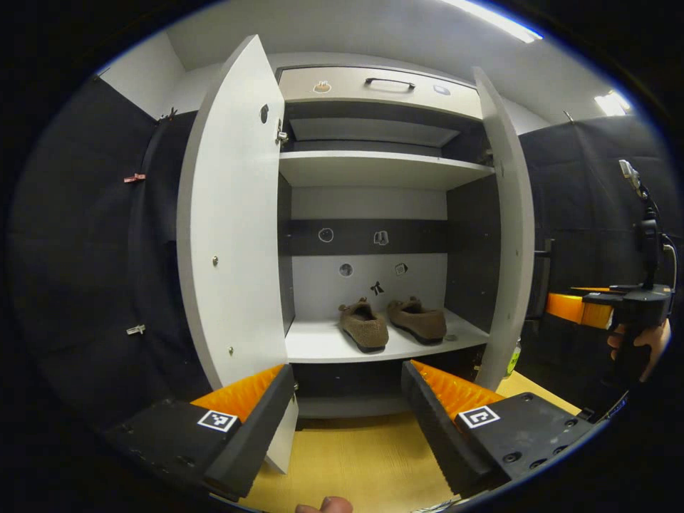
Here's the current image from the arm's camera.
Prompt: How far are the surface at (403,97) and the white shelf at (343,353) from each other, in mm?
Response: 664

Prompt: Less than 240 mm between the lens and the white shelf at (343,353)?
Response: Nope

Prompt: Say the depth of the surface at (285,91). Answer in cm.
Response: 37.6

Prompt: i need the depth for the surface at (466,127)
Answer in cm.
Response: 45.2

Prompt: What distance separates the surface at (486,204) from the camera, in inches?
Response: 18.2

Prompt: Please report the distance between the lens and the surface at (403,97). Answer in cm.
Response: 38.9

